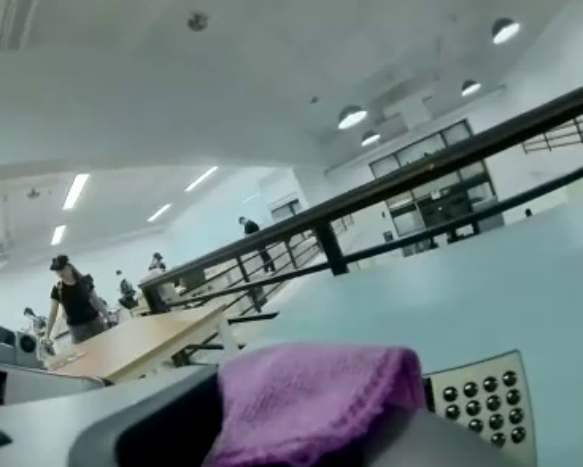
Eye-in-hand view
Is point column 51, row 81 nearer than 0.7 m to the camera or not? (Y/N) N
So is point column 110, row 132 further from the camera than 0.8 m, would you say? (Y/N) Y
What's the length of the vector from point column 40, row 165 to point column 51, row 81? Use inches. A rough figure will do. ~33 in
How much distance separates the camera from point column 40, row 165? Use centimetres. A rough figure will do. ~115 cm
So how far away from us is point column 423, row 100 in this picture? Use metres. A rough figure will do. ~5.00 m
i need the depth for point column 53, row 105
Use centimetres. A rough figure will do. ~123 cm
